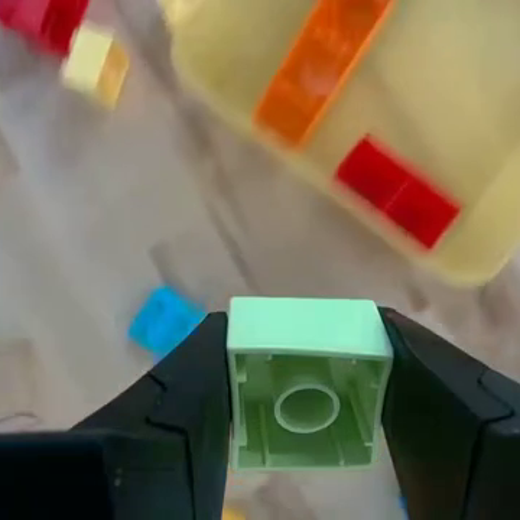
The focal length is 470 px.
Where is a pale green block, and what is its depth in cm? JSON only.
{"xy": [309, 383], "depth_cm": 8.9}
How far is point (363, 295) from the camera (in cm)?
28.0
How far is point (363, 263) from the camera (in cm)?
28.1
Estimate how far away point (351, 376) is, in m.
0.09
